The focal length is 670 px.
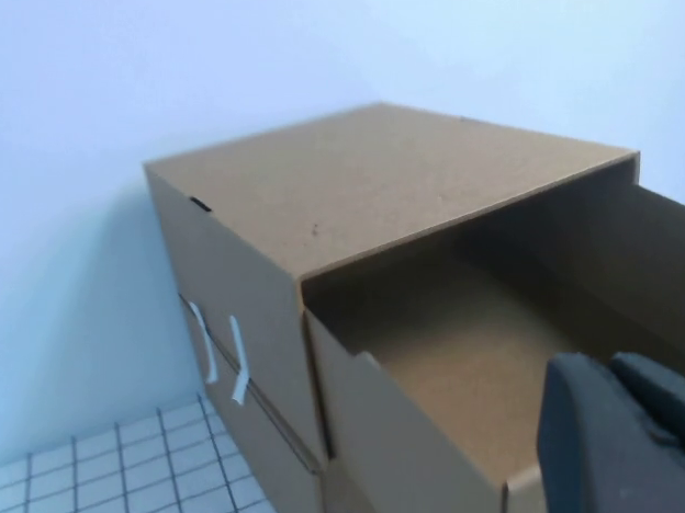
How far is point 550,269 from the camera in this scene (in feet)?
1.803

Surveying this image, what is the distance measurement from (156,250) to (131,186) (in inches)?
2.98

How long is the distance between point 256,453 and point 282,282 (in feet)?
0.908

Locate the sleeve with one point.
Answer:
(379,178)

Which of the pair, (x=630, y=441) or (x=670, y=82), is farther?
(x=670, y=82)

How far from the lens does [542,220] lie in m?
0.540

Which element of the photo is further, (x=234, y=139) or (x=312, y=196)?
(x=234, y=139)

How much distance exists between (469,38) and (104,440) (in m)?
0.593

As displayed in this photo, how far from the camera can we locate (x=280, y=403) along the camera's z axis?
1.549ft

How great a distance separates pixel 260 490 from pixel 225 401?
0.090 meters

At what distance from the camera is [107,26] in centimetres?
58.9

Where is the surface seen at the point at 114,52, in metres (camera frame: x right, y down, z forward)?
(-0.202, -0.182, 0.600)

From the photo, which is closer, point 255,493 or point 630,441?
point 630,441

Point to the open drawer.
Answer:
[434,353]

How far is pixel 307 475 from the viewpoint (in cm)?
47.4

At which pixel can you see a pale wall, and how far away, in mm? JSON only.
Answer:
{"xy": [159, 58], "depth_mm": 614}

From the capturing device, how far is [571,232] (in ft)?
1.697

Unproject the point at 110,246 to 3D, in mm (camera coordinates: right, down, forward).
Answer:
(-233, -10, 677)

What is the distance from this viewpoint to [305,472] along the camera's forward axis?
47.8cm

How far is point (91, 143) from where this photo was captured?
2.057 feet
